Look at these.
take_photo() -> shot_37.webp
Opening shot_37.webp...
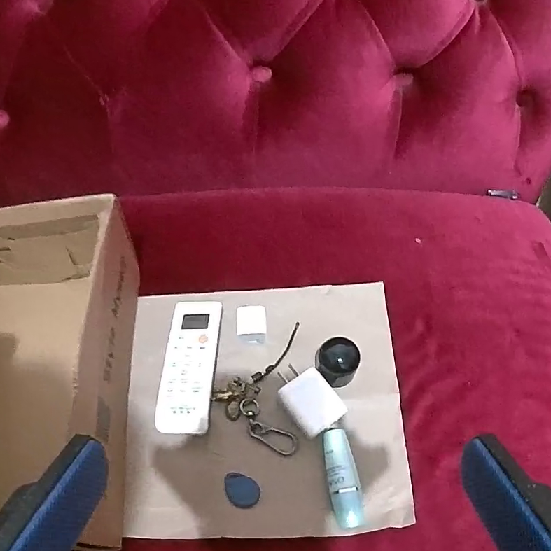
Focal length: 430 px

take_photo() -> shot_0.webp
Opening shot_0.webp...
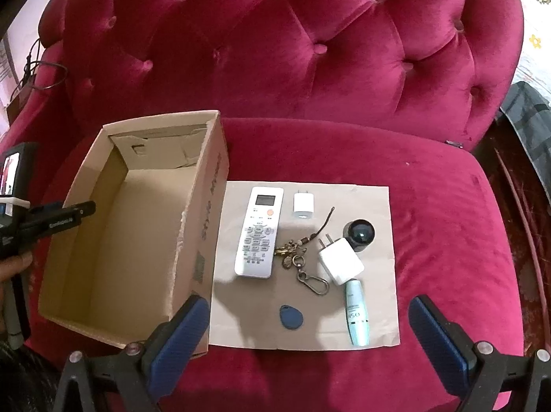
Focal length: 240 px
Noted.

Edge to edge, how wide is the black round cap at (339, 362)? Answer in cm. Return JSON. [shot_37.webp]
{"estimate_cm": 3.9}

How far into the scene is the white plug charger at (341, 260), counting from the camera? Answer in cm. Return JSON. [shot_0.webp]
{"estimate_cm": 30.6}

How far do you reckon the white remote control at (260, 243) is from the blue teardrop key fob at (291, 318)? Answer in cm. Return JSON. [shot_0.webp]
{"estimate_cm": 10.3}

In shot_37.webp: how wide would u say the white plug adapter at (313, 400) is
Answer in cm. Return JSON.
{"estimate_cm": 4.2}

